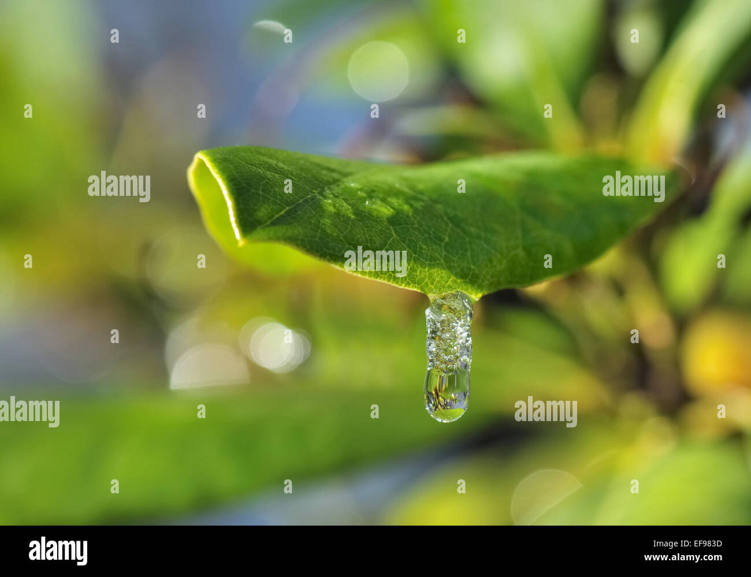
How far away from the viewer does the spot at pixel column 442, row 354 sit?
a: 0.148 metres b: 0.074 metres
a
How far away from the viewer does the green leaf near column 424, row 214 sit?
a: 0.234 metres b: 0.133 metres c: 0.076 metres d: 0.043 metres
b
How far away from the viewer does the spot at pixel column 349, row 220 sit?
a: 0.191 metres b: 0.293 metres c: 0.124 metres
c
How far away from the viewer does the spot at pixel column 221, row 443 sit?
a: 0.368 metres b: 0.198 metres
b
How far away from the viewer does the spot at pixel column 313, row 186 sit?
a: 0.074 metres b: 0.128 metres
b
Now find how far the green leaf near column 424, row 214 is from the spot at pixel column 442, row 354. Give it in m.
0.024 metres
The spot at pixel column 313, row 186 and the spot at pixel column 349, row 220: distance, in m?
0.007 metres
